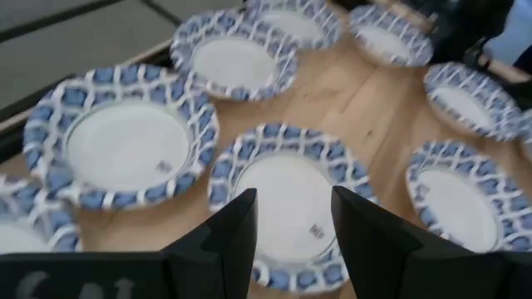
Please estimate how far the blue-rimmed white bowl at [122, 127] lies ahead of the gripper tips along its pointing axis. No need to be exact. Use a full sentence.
In the pointing direction, the distance still to close between the jaws and the blue-rimmed white bowl at [122, 127] is 22 cm.
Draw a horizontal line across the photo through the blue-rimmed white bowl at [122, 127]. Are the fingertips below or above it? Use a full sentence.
In the photo, the fingertips are below the blue-rimmed white bowl at [122, 127].
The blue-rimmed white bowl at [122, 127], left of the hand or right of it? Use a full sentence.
To reach the blue-rimmed white bowl at [122, 127], the hand has to go left.
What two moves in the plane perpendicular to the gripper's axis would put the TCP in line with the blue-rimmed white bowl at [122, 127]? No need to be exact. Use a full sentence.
To center the blue-rimmed white bowl at [122, 127] on the tool axis, the gripper moves 19 cm to the left and 3 cm down.
